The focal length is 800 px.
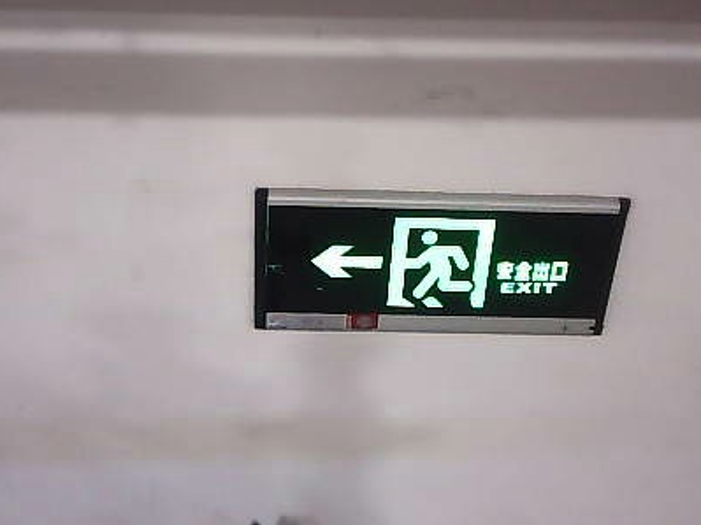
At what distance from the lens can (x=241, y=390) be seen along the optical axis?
610 millimetres

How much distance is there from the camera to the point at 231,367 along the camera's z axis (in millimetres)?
599

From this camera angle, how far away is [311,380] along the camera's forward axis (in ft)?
2.028

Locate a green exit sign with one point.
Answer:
[440,264]

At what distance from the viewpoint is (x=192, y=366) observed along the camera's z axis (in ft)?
1.940
